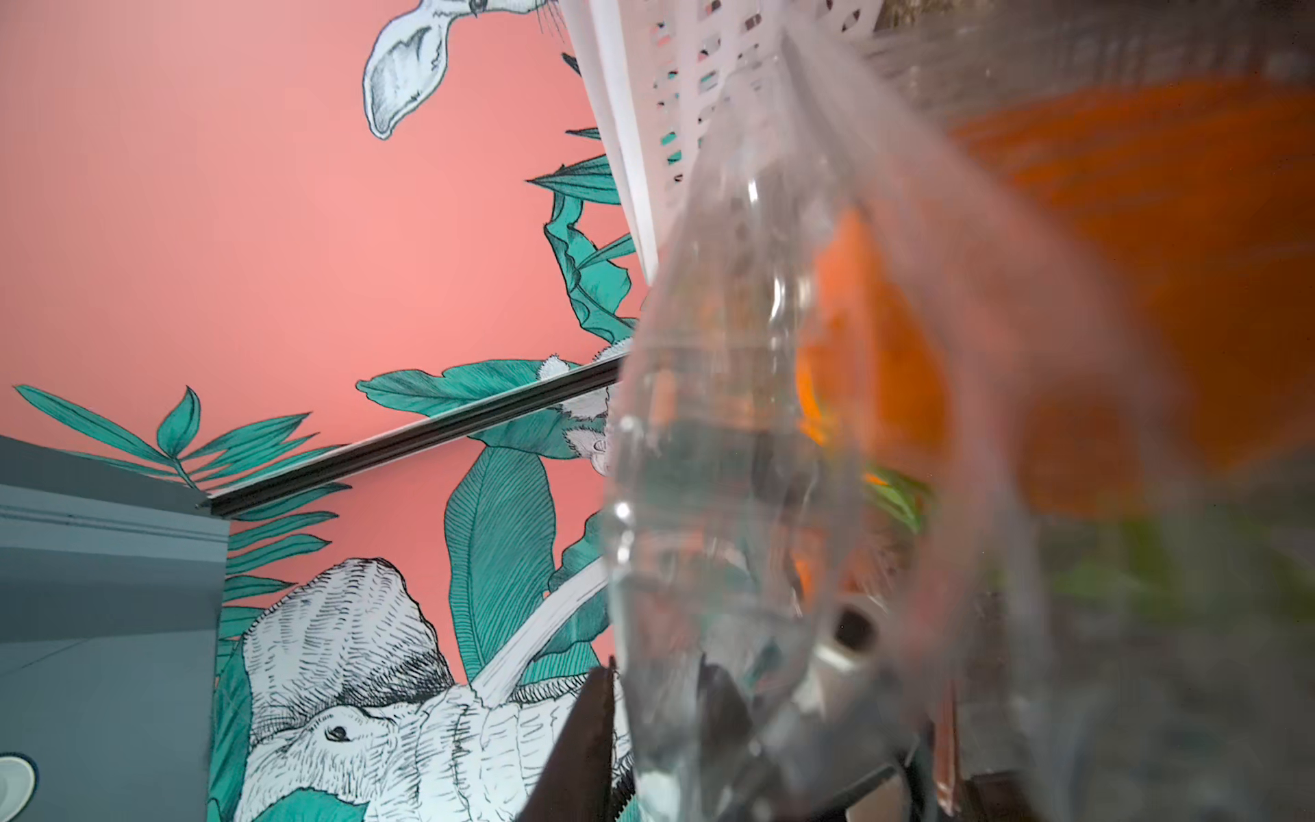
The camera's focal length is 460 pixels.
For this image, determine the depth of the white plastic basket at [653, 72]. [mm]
114
